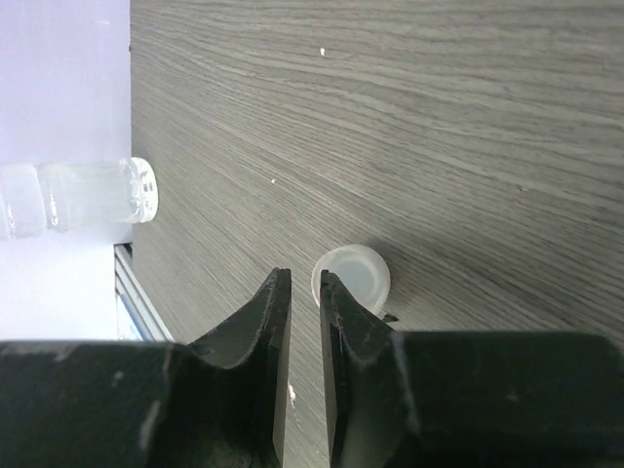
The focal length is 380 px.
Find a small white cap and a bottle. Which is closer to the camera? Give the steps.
Small white cap: pixel (358, 265), depth ≈ 16.1 cm
Bottle: pixel (61, 197), depth ≈ 31.3 cm
Depths: 16.1 < 31.3
Answer: small white cap
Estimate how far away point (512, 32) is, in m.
0.11
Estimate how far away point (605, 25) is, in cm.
9.5
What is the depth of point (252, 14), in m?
0.21
